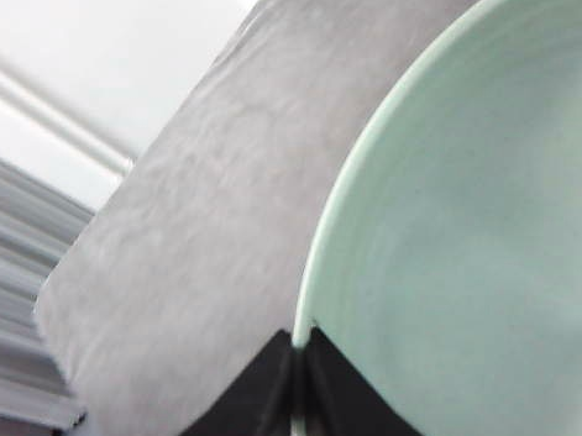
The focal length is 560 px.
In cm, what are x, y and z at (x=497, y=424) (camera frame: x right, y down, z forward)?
(5.9, 5.9, 15.9)

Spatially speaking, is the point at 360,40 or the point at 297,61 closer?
the point at 360,40

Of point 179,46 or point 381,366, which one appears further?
point 179,46

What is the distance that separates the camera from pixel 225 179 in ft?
2.248

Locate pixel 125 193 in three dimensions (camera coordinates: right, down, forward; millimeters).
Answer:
(-236, -35, 797)

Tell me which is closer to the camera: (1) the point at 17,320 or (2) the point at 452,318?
(2) the point at 452,318

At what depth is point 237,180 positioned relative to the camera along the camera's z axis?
67.0cm

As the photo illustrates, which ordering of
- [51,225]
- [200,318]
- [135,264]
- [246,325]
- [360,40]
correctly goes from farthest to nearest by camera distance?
[51,225] → [135,264] → [360,40] → [200,318] → [246,325]

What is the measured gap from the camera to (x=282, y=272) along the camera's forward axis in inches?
22.24

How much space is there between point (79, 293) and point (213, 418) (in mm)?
718

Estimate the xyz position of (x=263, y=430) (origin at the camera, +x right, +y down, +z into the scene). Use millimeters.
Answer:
(-4, 31, 82)

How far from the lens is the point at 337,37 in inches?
27.07

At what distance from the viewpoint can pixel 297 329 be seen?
0.370 feet

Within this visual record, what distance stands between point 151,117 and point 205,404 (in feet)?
3.753

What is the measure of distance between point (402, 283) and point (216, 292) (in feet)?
1.571

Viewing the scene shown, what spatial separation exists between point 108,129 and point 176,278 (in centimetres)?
95.5

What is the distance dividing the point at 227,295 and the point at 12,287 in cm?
112.9

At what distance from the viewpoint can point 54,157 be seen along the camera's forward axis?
143.9 centimetres

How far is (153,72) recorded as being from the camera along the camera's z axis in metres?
1.491

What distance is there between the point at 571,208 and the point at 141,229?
64.0 centimetres

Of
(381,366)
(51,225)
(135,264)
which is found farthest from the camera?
(51,225)

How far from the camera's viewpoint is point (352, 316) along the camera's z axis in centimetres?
13.5

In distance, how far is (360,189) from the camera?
122 mm
